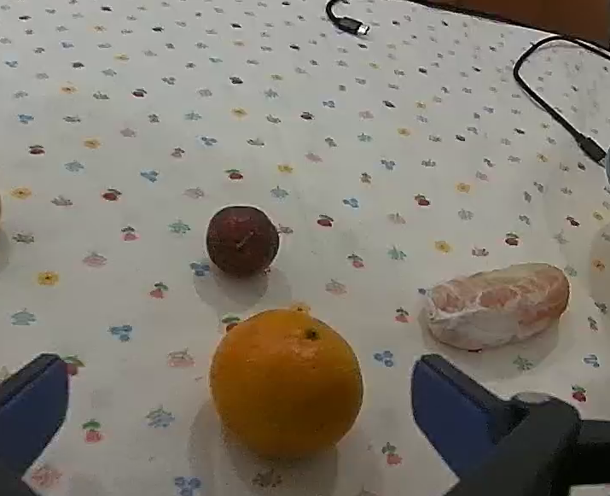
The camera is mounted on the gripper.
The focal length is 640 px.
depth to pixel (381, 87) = 15.0 in
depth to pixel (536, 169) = 13.6 in
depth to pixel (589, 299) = 10.6 in
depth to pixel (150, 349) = 7.8 in
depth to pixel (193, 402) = 7.3 in
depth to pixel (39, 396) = 4.7 in
